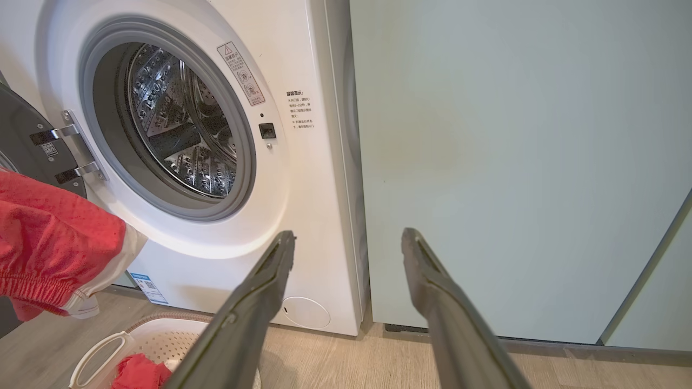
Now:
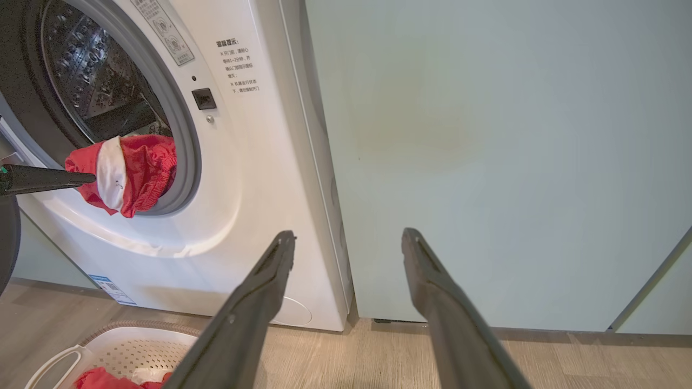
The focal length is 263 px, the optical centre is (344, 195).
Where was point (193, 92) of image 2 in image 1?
[259, 125]
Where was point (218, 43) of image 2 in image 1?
[288, 93]
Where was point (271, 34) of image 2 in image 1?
[327, 89]
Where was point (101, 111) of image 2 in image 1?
[158, 131]
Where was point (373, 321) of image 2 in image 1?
[384, 329]
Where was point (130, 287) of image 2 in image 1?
[166, 285]
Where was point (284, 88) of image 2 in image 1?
[331, 126]
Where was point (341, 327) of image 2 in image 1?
[356, 332]
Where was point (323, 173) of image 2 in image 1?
[353, 191]
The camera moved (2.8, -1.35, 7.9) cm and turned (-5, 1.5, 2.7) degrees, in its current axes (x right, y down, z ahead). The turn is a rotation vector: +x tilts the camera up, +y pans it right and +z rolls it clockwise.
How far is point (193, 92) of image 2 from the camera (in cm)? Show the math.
Match in image 1: (259, 125)
Lens distortion: small
Corrected for the turn = (259, 125) rotated by (5, -1.5, -2.7) degrees = (245, 103)
Parallax in x = 245 - 193 = 52 px
Pixels from centre = 245 - 344 = -99 px
Depth = (focal length × move right - pixels from centre × move ahead) / parallax = (263 × 2.8 - (-99) × 7.9) / 52 = (736.4 - (-782.1)) / 52 = 1518.5 / 52 = 29.2 cm
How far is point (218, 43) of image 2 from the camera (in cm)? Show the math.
Match in image 1: (288, 93)
Lens distortion: small
Corrected for the turn = (288, 93) rotated by (5, -1.5, -2.7) degrees = (273, 68)
Parallax in x = 273 - 218 = 55 px
Pixels from centre = 273 - 344 = -71 px
Depth = (focal length × move right - pixels from centre × move ahead) / parallax = (263 × 2.8 - (-71) × 7.9) / 55 = (736.4 - (-560.9)) / 55 = 1297.3 / 55 = 23.6 cm
